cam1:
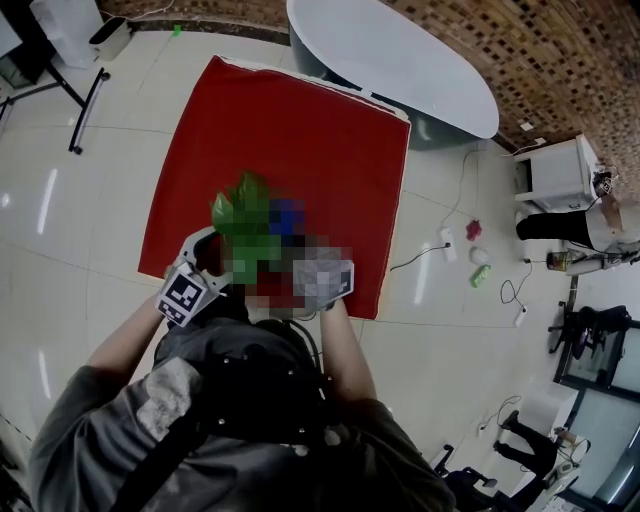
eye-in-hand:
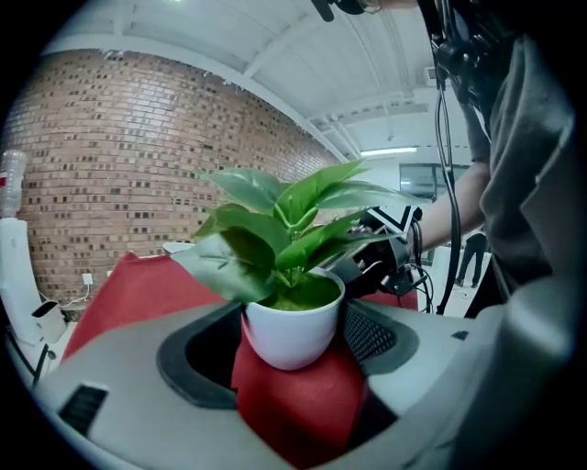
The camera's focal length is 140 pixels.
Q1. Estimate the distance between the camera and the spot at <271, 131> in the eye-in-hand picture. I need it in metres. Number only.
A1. 1.83

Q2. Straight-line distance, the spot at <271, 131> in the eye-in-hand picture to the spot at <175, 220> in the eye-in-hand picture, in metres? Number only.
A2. 1.81

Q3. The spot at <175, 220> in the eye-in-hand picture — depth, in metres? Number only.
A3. 1.14

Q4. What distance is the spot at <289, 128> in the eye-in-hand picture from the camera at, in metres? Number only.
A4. 2.09

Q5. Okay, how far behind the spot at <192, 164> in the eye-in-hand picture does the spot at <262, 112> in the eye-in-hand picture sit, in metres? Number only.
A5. 0.49

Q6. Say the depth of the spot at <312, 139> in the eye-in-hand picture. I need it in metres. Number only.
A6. 2.60

